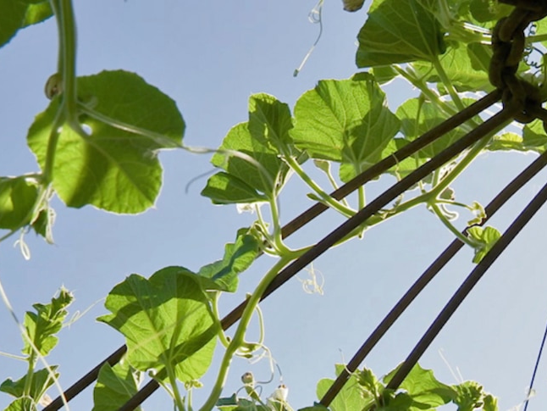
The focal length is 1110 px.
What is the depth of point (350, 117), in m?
1.624
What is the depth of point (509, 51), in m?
1.333
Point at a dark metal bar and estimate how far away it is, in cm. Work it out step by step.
Pixel: (378, 206)
Opposite edges: (221, 323), (511, 107)
Size in pixels = √((511 − 221)² + (323 − 107)²) = 362 px
Actual size ≈ 46.0 cm
Distance from the camera = focal length × actual size ÷ size in pixels = 1110 × 46.0 ÷ 362 = 141.0 cm
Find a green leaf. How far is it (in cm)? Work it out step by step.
Pixel: (109, 147)
Opposite edges: (63, 201), (155, 87)
Size in pixels = √((155 − 63)² + (201 − 87)²) = 146 px
Actual size ≈ 14.8 cm
Distance from the camera = focal length × actual size ÷ size in pixels = 1110 × 14.8 ÷ 146 = 112.5 cm
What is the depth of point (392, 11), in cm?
151.3
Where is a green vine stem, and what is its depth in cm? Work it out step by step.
Pixel: (317, 187)
Opposite edges: (281, 152), (351, 216)
Size in pixels = √((351 − 281)² + (216 − 152)²) = 95 px
Actual size ≈ 13.5 cm
Distance from the camera = focal length × actual size ÷ size in pixels = 1110 × 13.5 ÷ 95 = 157.7 cm
